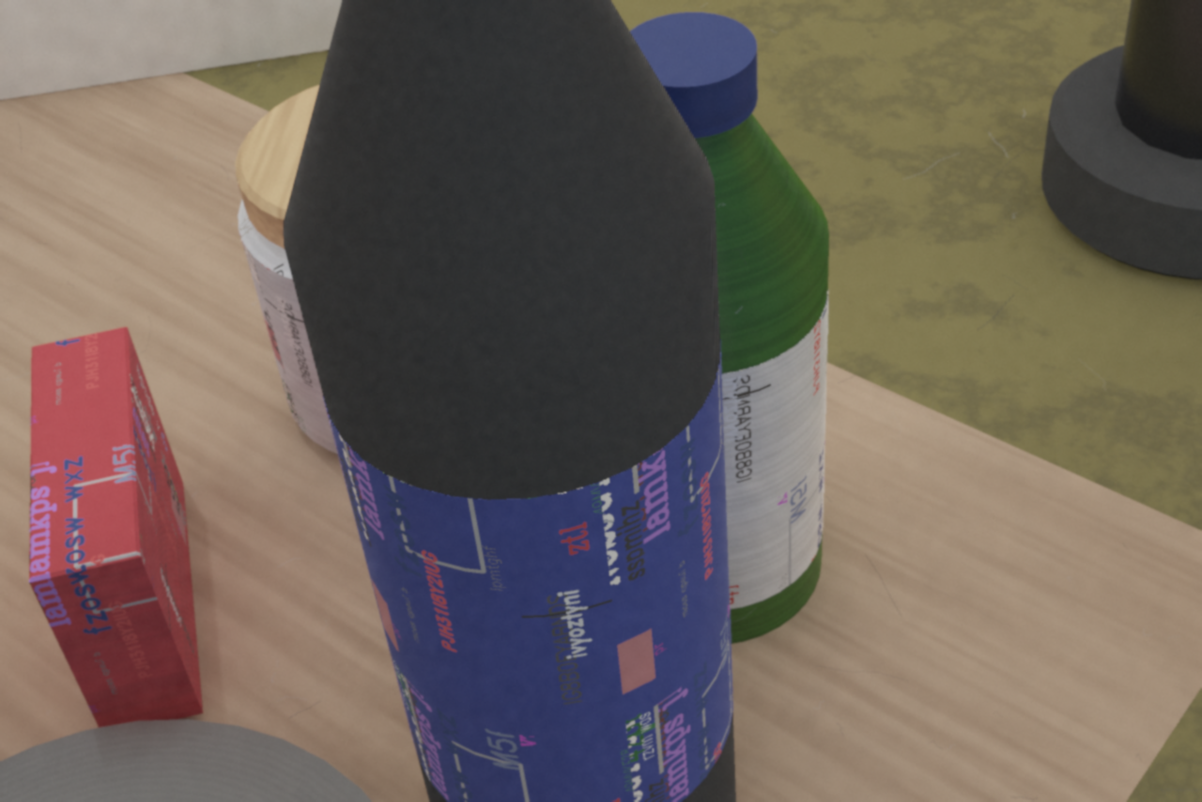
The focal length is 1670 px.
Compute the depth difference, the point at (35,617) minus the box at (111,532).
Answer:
Measured from the camera, the point at (35,617) sits behind the box at (111,532) by 6.8 cm.
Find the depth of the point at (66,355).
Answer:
The point at (66,355) has a depth from the camera of 45.9 cm.
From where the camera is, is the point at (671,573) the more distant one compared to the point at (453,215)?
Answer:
Yes.
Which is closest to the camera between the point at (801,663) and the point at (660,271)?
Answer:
Looking at the point at (801,663) and the point at (660,271), what sits nearer the lens is the point at (660,271).
